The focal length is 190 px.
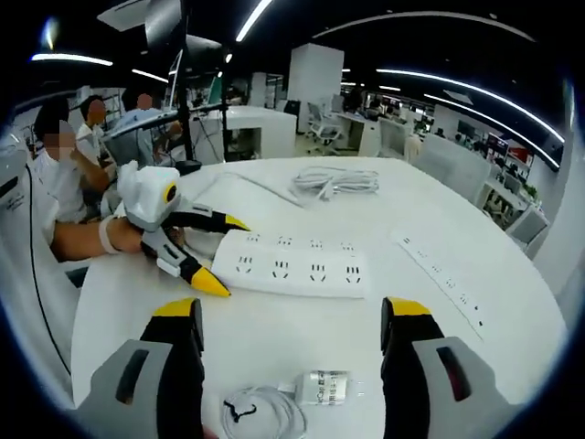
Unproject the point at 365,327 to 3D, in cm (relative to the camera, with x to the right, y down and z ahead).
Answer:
(8.7, 13.0, 19.1)

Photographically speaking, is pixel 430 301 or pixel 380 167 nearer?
pixel 430 301

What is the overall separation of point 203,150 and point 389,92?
521.1 centimetres

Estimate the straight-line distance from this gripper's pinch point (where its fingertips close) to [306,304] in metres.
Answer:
0.104

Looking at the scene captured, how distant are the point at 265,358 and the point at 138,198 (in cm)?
22.4

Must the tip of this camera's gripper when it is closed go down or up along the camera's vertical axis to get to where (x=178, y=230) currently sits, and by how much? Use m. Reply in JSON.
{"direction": "up", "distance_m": 0.037}

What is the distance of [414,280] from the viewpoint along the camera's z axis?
0.250m

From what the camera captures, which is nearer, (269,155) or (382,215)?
(382,215)

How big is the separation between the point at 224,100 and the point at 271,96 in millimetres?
3794

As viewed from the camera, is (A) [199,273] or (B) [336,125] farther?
(B) [336,125]

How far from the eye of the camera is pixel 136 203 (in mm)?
171

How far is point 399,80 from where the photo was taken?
368.3 centimetres

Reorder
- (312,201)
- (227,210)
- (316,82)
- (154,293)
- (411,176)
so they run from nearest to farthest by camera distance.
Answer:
1. (154,293)
2. (227,210)
3. (312,201)
4. (411,176)
5. (316,82)

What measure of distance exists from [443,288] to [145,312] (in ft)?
1.452

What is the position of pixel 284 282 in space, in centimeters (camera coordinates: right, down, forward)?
(-0.8, 7.4, 21.7)

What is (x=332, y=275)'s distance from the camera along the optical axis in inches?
8.79

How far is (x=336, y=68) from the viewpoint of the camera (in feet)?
11.374

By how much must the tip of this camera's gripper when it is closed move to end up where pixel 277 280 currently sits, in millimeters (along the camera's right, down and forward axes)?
(-28, 17, 89)

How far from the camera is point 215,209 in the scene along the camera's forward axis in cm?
36.6

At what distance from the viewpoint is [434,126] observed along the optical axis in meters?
3.964

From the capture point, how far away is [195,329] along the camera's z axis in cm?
7.9

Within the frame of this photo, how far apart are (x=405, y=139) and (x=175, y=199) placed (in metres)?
1.778

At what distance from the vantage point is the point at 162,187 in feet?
0.591

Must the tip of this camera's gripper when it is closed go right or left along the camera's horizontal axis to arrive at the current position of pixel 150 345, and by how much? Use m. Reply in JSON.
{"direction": "left", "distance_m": 0.073}

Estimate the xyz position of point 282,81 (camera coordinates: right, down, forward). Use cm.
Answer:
(-23.8, -360.5, 417.4)

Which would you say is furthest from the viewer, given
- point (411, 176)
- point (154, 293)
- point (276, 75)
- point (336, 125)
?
point (276, 75)

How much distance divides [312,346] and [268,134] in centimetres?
204.4
